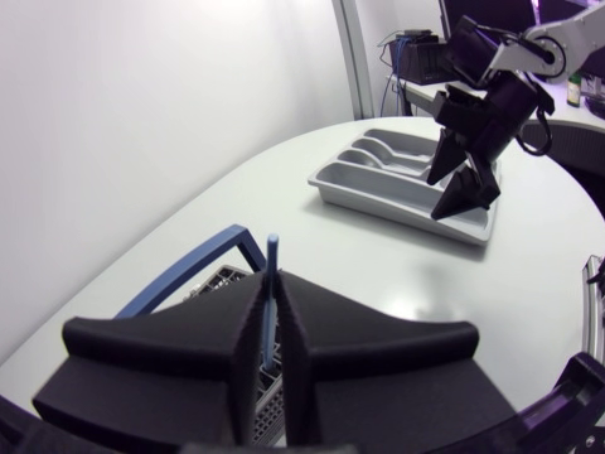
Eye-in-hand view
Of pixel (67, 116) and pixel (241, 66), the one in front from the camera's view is pixel (67, 116).
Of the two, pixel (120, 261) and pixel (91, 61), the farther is pixel (120, 261).
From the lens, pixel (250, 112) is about 81.4cm away.
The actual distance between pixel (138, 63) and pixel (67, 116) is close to 20.5cm.
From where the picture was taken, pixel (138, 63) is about 49.1cm away.
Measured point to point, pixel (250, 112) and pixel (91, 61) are 49.9cm apart.
